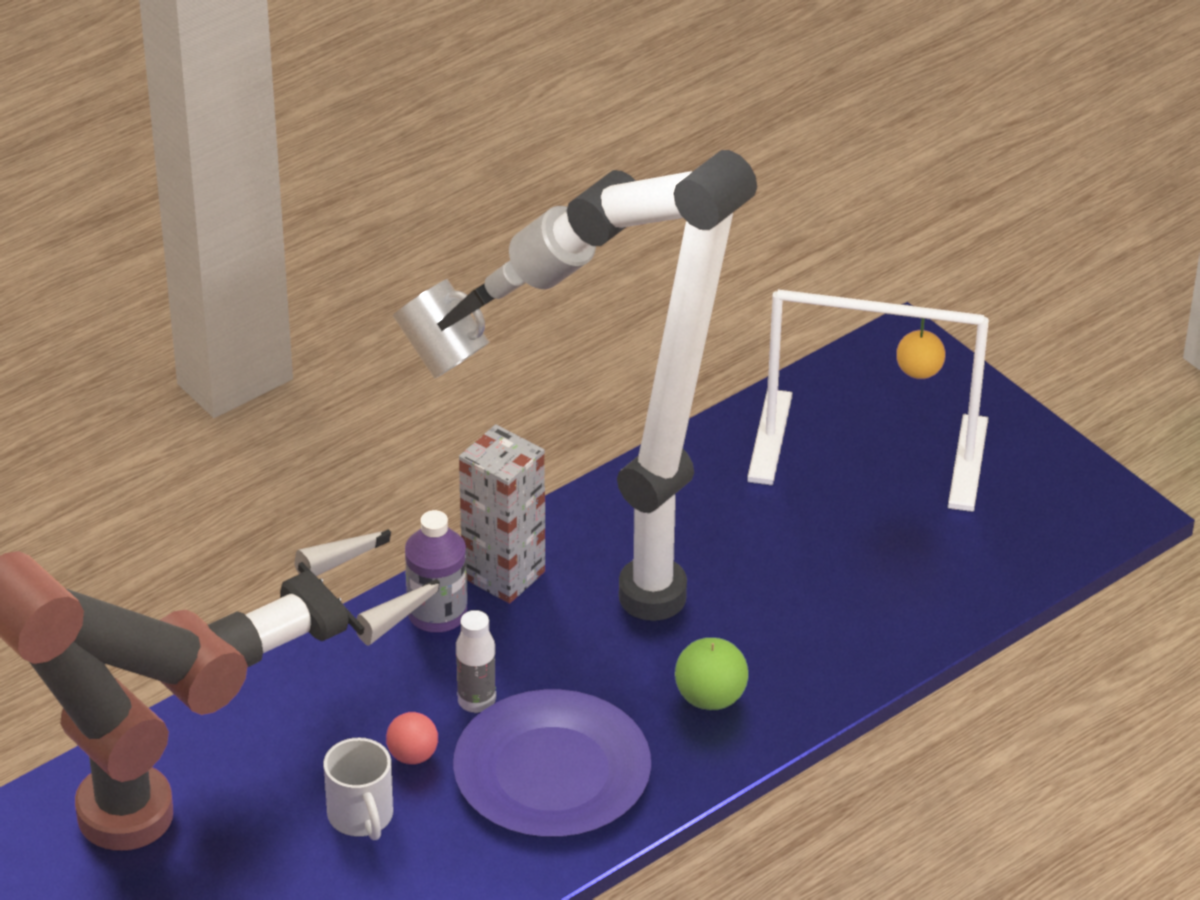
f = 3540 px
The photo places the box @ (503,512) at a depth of 4.00m.
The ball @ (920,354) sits 4.14m from the camera.
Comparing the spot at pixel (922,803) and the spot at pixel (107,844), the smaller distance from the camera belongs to the spot at pixel (107,844).
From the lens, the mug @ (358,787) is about 3.78m away.
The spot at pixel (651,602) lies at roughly 4.05m from the camera.
